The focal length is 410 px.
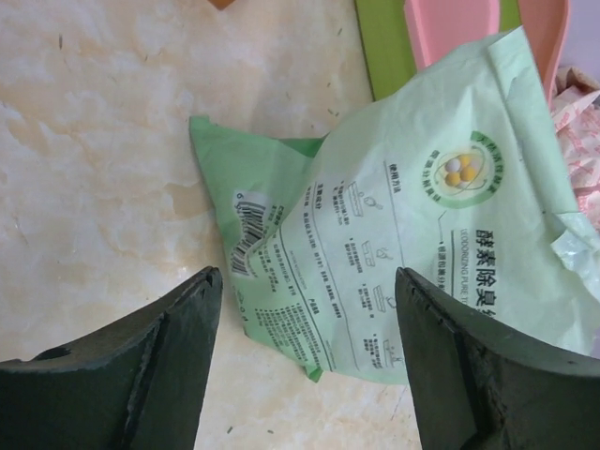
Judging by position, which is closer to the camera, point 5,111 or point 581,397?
point 581,397

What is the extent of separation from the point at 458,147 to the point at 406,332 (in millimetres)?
144

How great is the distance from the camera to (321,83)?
41.9 cm

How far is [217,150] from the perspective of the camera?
316 millimetres

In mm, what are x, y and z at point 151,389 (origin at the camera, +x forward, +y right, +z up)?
(83, -30, -34)

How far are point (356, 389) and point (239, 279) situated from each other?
232mm

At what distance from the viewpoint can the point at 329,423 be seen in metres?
0.43

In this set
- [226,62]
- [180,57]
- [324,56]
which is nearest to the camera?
[180,57]

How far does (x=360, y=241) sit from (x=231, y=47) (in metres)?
0.21

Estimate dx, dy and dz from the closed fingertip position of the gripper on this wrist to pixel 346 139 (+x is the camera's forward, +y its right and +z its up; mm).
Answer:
(114, 27, 75)

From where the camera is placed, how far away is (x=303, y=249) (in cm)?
27.1

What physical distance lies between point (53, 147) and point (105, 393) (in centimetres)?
25.1

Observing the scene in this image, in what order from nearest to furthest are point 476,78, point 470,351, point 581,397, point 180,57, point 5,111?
point 581,397
point 470,351
point 476,78
point 5,111
point 180,57

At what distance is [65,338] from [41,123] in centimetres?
14.1

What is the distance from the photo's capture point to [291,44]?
39.3cm

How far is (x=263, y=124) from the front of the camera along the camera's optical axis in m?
0.37

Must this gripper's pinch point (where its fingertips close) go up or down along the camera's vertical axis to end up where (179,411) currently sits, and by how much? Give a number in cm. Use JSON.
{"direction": "down", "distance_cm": 2.7}

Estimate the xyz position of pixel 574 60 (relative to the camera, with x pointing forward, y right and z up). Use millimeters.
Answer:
(769, 534, 320)

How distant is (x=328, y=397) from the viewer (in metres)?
0.43

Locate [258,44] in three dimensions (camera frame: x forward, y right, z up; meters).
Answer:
(0.369, -0.038, 0.164)

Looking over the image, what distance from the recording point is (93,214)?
0.28 metres

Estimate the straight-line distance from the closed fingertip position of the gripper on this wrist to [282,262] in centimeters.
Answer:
13.0

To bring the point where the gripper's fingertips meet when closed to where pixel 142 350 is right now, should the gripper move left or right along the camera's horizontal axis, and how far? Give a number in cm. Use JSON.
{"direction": "left", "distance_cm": 3.3}

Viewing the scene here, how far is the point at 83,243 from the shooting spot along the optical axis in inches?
10.88

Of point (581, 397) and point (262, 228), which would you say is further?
point (262, 228)

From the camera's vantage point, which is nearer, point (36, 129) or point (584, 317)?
point (584, 317)

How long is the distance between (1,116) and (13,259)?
0.286 ft
